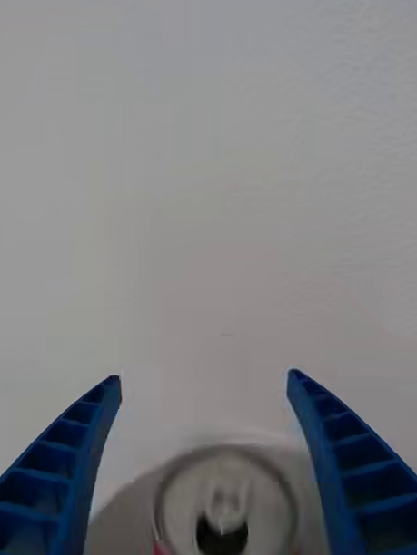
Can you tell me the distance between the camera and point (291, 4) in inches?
7.05

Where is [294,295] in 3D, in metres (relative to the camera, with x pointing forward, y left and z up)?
(0.222, -0.054, -0.011)

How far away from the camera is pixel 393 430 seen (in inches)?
9.05

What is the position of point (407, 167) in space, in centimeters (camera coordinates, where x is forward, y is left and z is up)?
(18.8, -10.5, 5.8)

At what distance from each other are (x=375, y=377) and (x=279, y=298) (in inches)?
3.08

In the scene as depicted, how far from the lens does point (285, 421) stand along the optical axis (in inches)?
9.80

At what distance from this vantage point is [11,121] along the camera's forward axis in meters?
0.240

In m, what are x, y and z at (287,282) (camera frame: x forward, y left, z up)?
(0.222, -0.049, -0.003)

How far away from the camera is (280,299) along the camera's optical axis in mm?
226

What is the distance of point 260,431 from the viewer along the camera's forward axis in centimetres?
25.0

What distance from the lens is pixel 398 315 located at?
210mm

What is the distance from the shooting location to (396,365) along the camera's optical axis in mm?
218

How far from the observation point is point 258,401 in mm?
249
